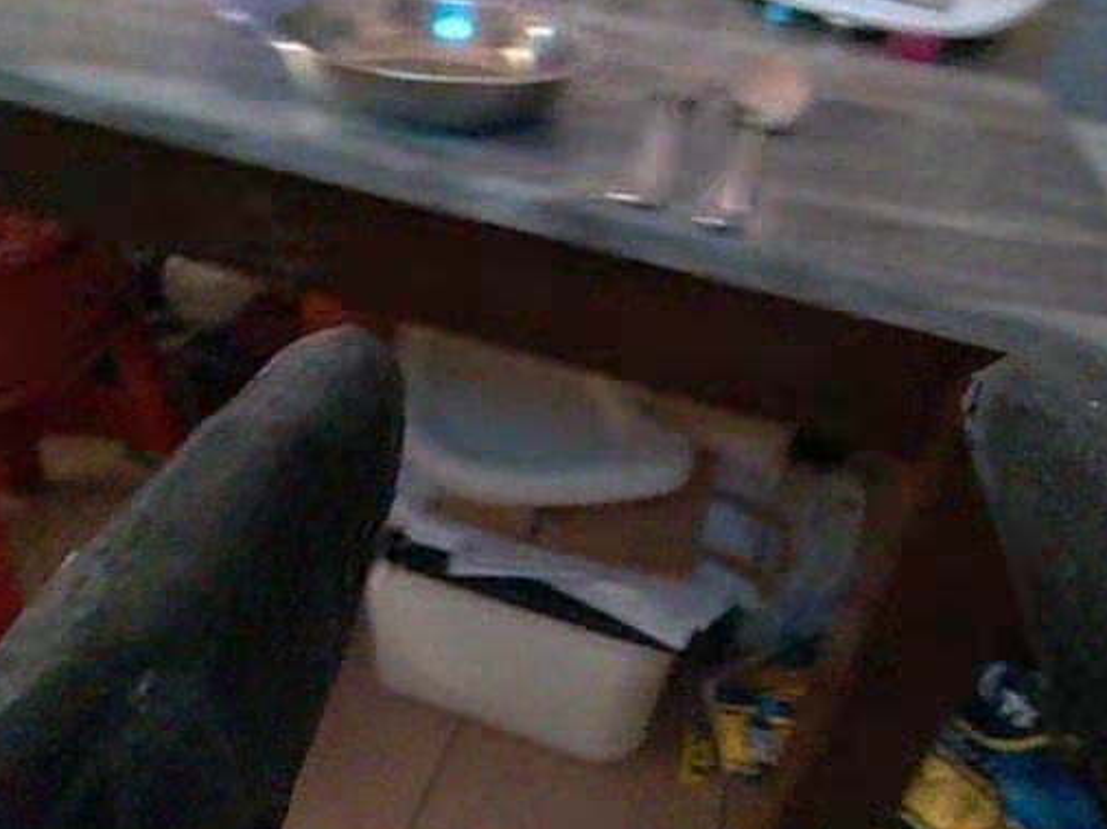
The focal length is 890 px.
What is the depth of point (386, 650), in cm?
86.1
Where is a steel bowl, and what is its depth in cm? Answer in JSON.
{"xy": [458, 55], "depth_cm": 44.5}
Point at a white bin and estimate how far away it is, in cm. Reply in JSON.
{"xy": [574, 690], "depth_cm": 82.1}
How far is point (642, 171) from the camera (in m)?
0.381
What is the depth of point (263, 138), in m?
0.366
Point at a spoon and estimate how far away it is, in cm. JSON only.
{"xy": [775, 92], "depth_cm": 48.8}
